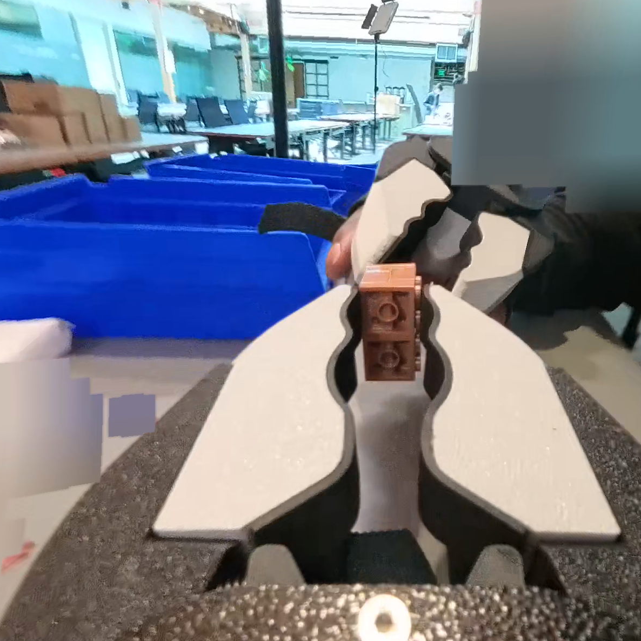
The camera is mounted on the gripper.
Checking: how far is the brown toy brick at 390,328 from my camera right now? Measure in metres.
The camera is 0.130m from the brown toy brick at 390,328.
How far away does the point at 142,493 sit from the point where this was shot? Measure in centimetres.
Maybe 7.2cm.
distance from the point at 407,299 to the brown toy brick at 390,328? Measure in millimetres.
They're about 10mm apart.
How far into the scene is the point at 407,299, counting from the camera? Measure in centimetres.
Its depth is about 12.6cm.
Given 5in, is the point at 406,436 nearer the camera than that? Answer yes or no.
No
